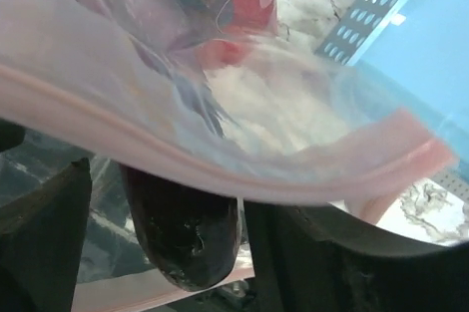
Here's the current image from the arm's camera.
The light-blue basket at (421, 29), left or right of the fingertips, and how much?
right: 7.6 in
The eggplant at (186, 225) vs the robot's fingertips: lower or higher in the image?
lower
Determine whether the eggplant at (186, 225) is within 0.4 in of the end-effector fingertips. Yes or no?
no
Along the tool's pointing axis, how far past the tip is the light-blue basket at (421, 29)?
6.5 in
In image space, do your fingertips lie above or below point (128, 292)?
above
